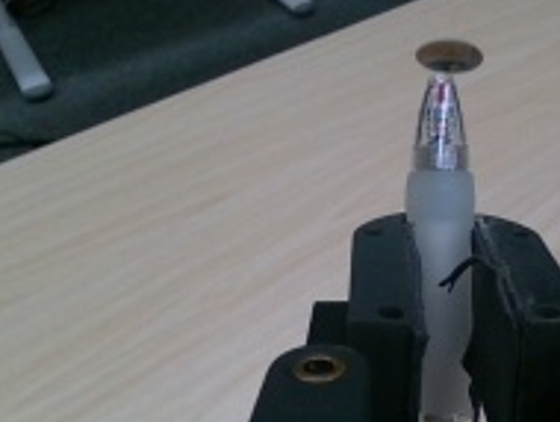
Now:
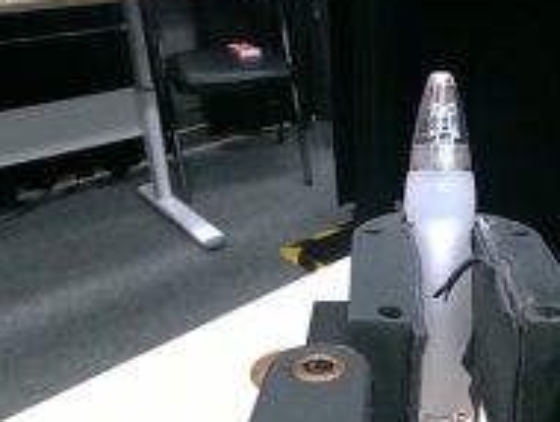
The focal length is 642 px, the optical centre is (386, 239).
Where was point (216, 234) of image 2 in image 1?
[304, 1]
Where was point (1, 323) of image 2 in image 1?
[109, 77]
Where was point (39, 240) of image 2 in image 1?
[132, 1]
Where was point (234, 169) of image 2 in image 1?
out of view
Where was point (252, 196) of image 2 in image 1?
out of view
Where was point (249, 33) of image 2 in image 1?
out of view
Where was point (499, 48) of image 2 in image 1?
out of view
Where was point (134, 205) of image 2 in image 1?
out of view
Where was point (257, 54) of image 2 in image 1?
out of view
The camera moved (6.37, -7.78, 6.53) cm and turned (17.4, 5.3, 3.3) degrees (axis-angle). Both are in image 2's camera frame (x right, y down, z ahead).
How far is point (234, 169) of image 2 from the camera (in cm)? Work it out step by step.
In image 1: out of view, so can't triangulate
Depth by eye: about 243.8 cm
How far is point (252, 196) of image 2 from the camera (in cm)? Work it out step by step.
In image 1: out of view, so can't triangulate
Depth by eye: about 222.0 cm
